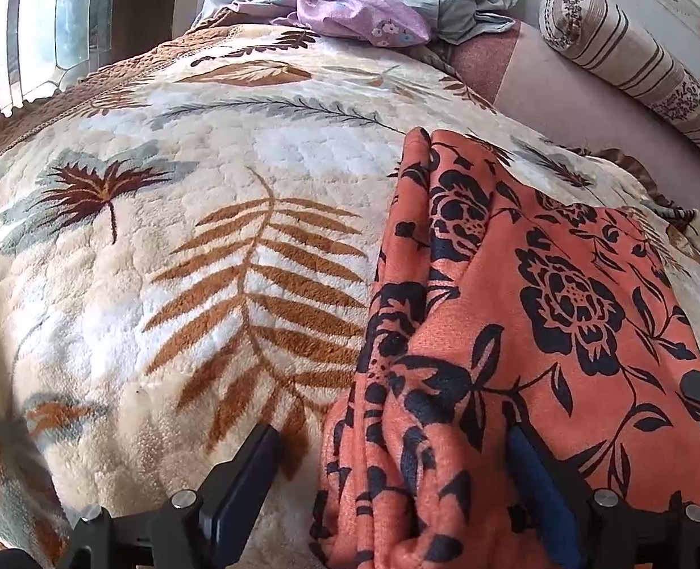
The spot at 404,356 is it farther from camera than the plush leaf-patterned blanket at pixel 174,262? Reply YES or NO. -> NO
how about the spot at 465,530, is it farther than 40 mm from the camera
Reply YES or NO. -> YES
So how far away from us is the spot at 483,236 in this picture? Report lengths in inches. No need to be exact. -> 6 in
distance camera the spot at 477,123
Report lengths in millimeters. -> 431 mm
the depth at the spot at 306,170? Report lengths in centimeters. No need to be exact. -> 24 cm
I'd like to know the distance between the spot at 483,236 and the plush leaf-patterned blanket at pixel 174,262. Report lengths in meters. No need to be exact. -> 0.15 m
